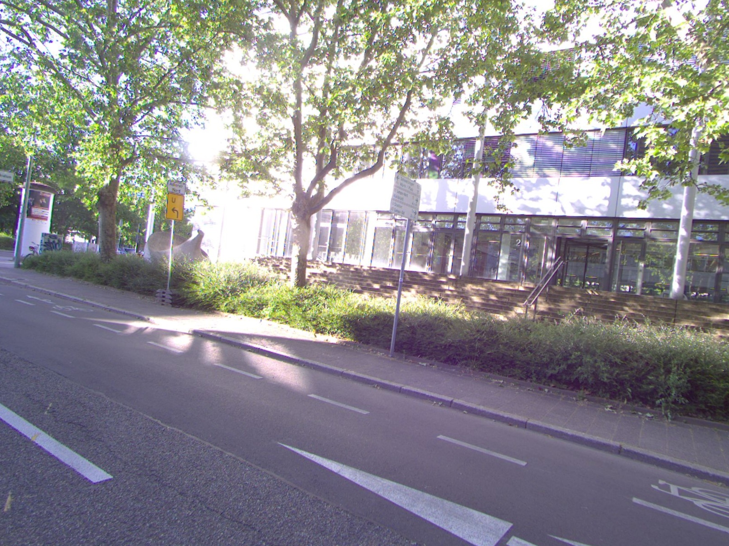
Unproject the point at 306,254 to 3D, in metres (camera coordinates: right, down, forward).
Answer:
(-1.51, -0.46, 12.06)

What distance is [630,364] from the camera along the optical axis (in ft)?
23.1

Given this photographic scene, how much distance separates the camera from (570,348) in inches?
297

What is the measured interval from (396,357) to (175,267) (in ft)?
28.0

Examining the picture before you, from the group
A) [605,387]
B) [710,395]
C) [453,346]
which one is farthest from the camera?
[453,346]

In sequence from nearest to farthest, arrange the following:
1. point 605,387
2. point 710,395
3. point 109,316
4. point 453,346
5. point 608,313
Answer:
point 710,395
point 605,387
point 453,346
point 109,316
point 608,313

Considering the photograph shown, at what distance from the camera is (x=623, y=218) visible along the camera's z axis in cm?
1847

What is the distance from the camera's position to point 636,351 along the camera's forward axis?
7.29 m

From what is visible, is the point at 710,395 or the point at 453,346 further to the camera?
the point at 453,346

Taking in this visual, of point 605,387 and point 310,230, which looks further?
point 310,230

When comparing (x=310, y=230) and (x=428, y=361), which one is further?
(x=310, y=230)

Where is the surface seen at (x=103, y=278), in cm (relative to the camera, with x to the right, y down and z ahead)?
(-919, 21, 1656)

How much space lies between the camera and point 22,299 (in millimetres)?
12209

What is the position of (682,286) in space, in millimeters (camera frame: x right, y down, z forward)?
(10234, 422, 13798)

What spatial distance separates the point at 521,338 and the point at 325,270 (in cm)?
1395

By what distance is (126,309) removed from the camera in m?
12.3

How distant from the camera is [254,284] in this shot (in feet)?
44.7

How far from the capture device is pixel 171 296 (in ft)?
43.8

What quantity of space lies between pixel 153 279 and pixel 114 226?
15.9ft

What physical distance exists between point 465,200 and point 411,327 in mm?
14454

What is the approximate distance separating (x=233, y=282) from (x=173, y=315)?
183 cm

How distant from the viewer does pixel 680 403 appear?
260 inches

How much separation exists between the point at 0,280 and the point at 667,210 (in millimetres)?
24886
